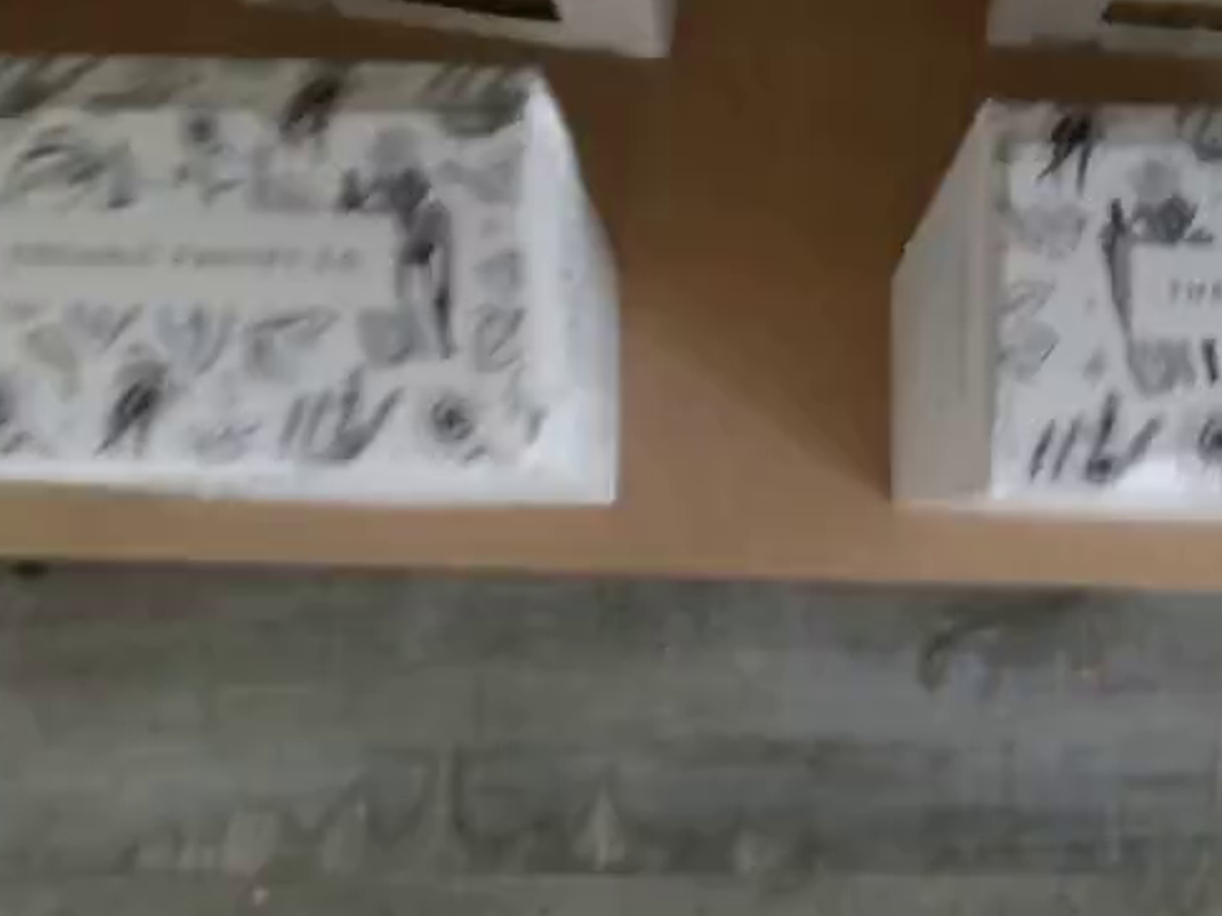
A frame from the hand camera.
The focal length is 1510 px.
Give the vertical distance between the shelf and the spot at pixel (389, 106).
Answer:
188 mm
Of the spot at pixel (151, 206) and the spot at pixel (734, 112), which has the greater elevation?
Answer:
the spot at pixel (151, 206)
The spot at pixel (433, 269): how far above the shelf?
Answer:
188 mm
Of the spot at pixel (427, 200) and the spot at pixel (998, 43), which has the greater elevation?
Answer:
the spot at pixel (427, 200)
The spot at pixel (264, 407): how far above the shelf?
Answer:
185 mm
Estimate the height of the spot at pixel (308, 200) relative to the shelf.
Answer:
188 mm
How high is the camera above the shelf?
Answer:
421 mm
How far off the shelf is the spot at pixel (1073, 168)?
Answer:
187 mm
